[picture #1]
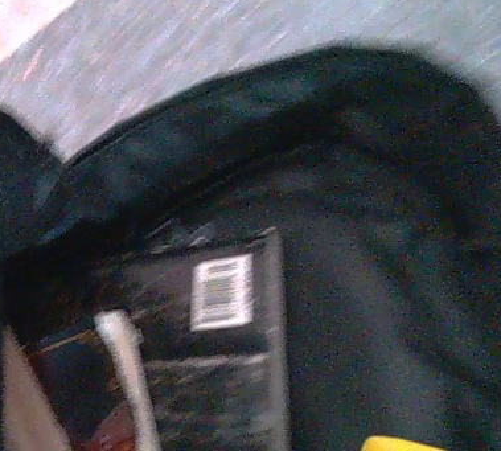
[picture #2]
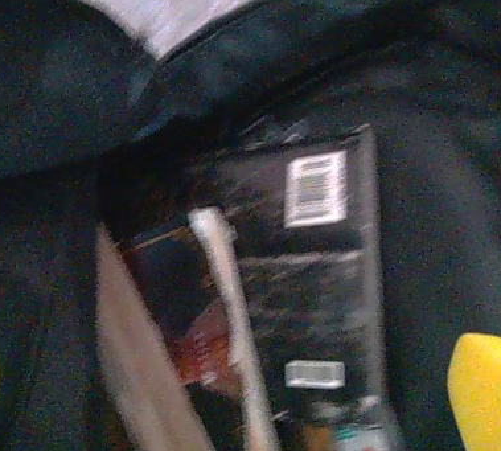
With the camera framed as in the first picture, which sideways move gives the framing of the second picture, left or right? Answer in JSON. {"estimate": "left"}
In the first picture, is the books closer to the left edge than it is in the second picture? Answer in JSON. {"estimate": "yes"}
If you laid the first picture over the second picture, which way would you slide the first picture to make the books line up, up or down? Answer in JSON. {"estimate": "up"}
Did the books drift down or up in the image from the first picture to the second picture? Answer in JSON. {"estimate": "up"}
